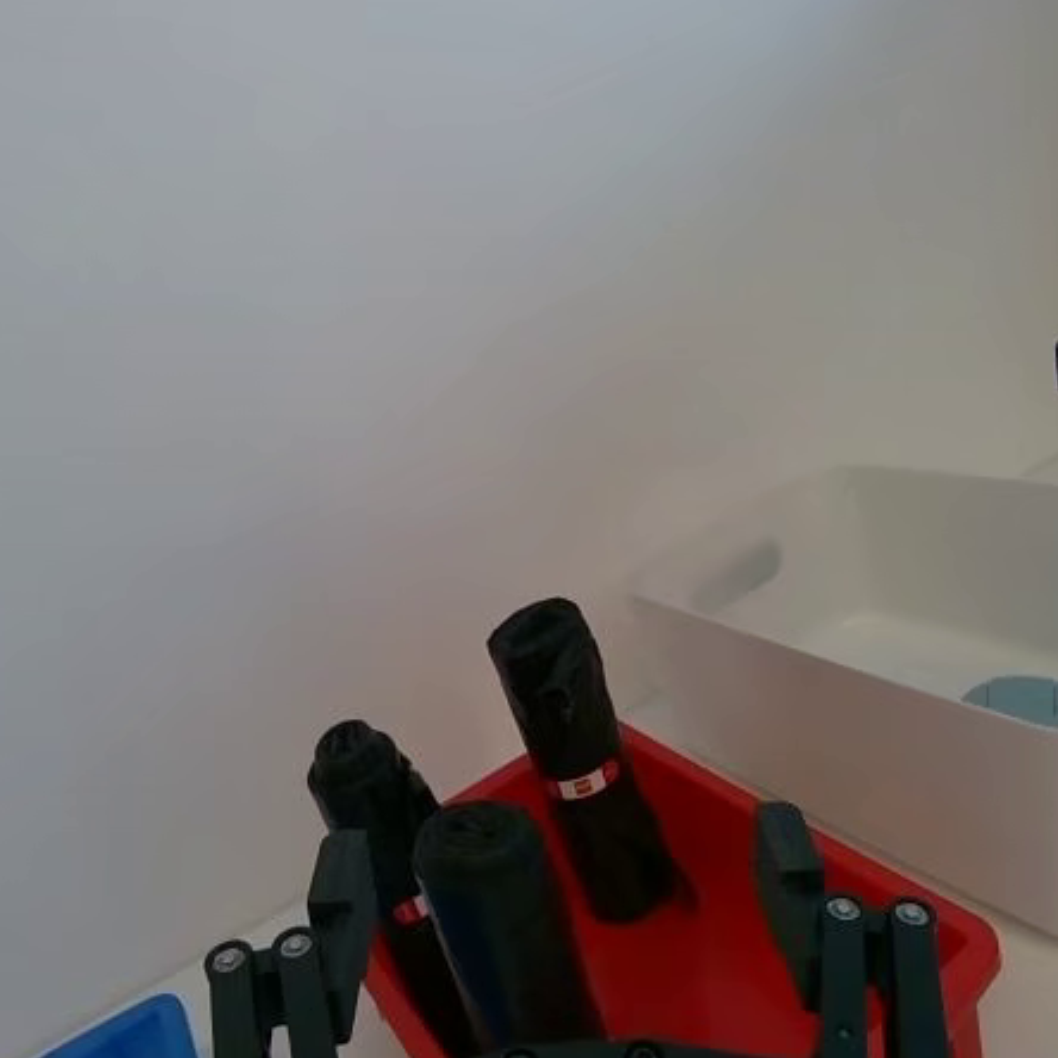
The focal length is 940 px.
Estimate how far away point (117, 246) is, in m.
0.438
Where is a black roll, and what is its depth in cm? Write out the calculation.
Pixel: (544, 649)
Edges: (542, 777), (620, 747)
Size in the image = √((620 - 542)² + (777 - 747)²) = 84 px
Real size ≈ 3.7 cm
Depth = focal length · real size / size in the image = 940 · 3.7 / 84 = 41.4 cm
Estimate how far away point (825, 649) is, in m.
0.616
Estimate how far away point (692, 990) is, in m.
0.405
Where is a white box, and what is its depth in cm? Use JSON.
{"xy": [823, 625], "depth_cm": 63.2}
